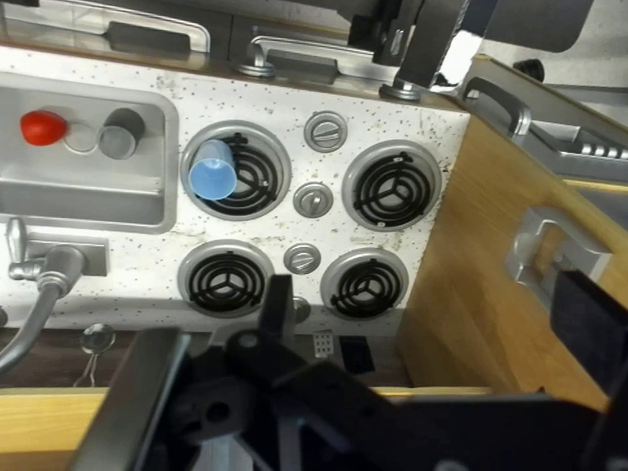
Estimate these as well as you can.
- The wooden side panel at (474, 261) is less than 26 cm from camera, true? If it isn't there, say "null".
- No
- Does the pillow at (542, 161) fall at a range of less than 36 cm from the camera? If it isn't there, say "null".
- null
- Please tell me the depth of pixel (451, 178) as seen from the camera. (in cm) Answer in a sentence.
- The distance between the camera and pixel (451, 178) comes out to 61.7 cm.
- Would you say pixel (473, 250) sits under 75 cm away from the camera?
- Yes
